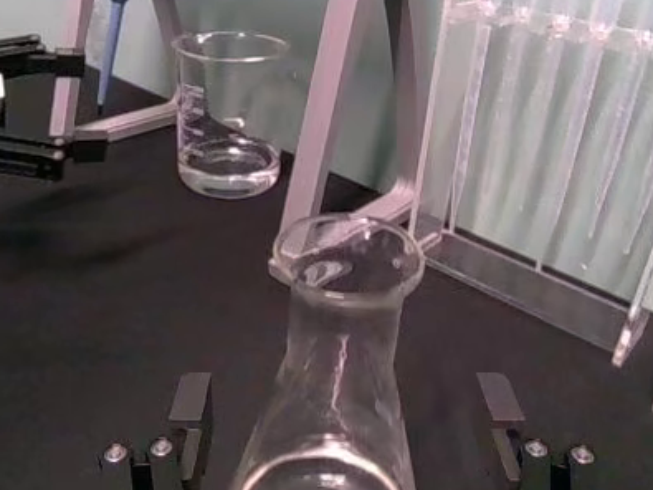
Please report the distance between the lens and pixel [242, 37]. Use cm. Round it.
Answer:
54
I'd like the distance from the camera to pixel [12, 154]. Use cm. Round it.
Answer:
33
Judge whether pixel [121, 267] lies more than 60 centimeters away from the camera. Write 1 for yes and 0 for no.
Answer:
0
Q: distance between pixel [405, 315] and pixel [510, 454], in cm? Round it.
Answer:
27
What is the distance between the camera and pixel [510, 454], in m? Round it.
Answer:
0.15
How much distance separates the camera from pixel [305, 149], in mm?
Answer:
406
